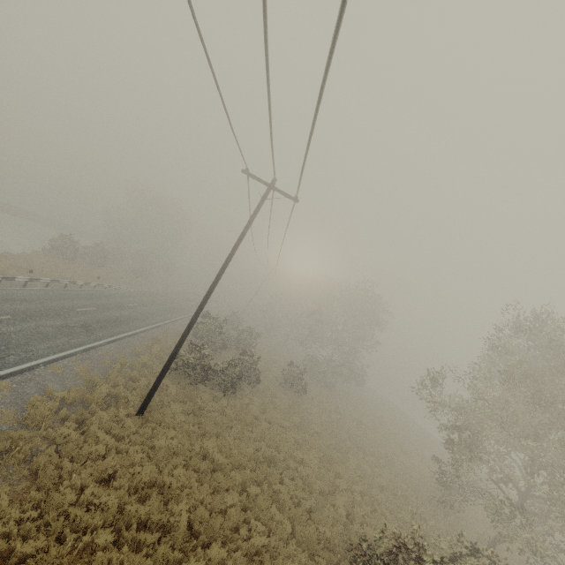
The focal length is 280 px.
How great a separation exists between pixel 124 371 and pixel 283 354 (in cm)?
2917

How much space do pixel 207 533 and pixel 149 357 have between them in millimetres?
11679

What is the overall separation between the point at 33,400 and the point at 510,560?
25.3 meters

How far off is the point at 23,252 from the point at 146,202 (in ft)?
81.4

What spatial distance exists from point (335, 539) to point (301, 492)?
2145 mm

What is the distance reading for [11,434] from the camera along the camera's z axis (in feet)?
26.9

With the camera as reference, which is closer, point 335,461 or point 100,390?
point 100,390

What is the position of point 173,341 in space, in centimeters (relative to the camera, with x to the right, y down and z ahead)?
(-947, 510, 2455)

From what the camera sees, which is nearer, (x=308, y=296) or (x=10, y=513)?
(x=10, y=513)

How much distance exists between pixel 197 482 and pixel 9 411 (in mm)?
6768

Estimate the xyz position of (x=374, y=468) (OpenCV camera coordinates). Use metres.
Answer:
(6.24, 12.57, 19.11)

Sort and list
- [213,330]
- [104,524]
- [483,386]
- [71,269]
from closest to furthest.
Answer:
[104,524] → [483,386] → [213,330] → [71,269]

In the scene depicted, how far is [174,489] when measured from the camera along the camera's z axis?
9445 mm

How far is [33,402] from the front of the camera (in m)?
9.88

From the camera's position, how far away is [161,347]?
67.9ft

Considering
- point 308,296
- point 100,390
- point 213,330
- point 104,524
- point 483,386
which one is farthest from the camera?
point 308,296

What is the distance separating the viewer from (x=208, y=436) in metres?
13.6

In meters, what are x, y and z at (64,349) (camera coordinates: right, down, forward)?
(-11.12, 3.39, 14.38)

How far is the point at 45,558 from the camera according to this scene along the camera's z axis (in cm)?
603

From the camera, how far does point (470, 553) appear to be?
9.81 metres

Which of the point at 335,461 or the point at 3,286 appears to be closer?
the point at 335,461

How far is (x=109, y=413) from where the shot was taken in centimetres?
1133
